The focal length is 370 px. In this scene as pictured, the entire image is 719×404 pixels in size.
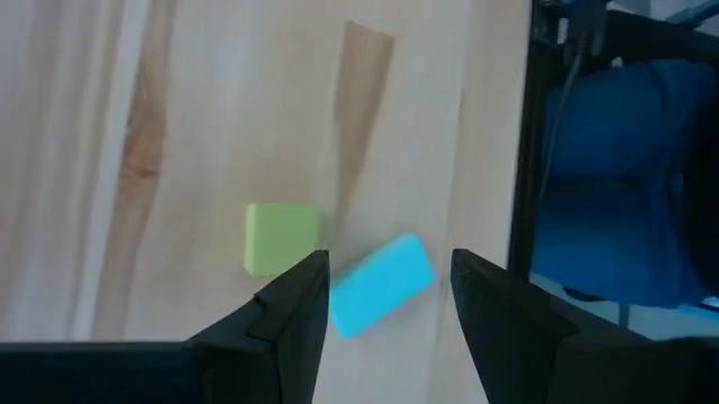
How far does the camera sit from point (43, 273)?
0.149 meters

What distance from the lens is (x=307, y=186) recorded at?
192 mm

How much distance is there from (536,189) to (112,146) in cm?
25.1

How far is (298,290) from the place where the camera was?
78 mm

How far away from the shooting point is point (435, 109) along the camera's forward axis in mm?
223

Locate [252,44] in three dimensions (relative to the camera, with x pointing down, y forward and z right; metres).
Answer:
(-0.081, 0.181, -0.055)

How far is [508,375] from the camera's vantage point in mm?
75

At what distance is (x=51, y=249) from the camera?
15.0cm

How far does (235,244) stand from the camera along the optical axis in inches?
7.01

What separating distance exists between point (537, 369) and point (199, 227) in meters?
0.154

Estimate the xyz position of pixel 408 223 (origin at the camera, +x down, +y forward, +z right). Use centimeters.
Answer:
(1.1, 21.5, 2.7)

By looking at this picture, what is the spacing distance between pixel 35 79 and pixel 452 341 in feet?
0.814

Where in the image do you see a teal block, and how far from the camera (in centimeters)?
[382, 285], 19.2 centimeters

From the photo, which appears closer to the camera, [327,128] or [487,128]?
[327,128]

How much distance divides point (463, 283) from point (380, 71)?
15.0 centimetres

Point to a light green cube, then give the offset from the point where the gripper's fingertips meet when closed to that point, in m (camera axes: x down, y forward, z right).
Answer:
[279, 238], offset (-0.002, 0.077, -0.053)

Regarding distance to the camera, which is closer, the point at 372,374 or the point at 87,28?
the point at 87,28

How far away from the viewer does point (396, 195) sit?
8.34 inches
